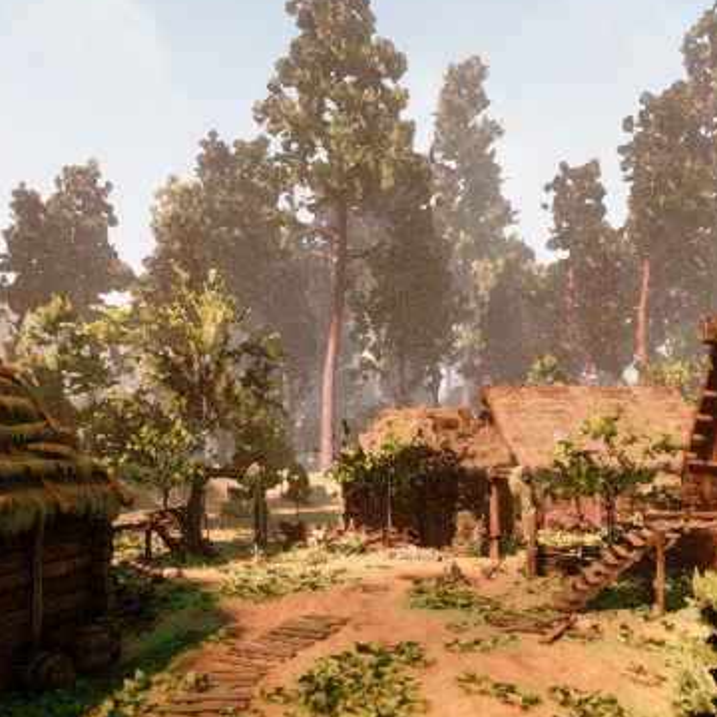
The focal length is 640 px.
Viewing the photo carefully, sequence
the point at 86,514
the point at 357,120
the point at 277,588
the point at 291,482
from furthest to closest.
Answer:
the point at 357,120 → the point at 291,482 → the point at 277,588 → the point at 86,514

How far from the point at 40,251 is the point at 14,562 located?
5638cm

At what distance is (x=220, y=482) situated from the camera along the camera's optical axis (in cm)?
5785

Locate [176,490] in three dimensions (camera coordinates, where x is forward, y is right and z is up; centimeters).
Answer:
(4852, -1373, -1024)

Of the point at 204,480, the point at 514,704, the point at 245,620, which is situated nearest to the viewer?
the point at 514,704

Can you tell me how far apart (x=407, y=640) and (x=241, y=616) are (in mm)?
4727

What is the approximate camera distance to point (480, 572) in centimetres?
2142

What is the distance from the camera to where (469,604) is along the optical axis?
54.2ft

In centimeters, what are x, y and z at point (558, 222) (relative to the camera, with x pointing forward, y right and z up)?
(7759, 2435, 1616)

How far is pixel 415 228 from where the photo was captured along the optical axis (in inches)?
2805

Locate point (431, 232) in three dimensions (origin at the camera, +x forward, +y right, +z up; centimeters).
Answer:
(7168, 822, 1365)

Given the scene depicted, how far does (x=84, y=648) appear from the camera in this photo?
1216 centimetres

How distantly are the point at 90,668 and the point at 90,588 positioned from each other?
7.57 feet

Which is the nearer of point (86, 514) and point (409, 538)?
point (86, 514)

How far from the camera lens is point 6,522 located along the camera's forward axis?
452 inches

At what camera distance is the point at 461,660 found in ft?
41.4

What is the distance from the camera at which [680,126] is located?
71.8m

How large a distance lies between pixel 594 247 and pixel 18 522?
239 ft

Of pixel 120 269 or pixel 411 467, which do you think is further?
pixel 120 269

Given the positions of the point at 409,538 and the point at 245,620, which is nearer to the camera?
the point at 245,620

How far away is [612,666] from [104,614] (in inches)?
426

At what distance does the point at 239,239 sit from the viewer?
73279 millimetres

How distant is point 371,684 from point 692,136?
3033 inches
